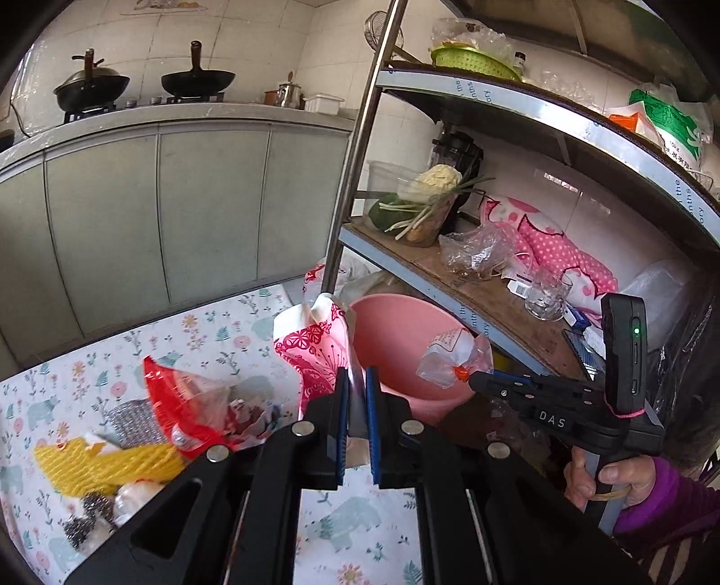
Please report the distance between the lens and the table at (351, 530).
Around 6.9 in
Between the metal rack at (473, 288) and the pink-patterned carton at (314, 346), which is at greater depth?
The metal rack
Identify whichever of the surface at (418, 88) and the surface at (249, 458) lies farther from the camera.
The surface at (418, 88)
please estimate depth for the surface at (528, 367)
Around 16.6 in
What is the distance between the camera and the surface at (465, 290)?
Around 19.2 in
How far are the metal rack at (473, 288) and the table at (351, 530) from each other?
Around 17.9 in
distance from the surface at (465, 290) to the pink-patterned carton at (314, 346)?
Around 16.3 in
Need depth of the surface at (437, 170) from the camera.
Around 21.3 in
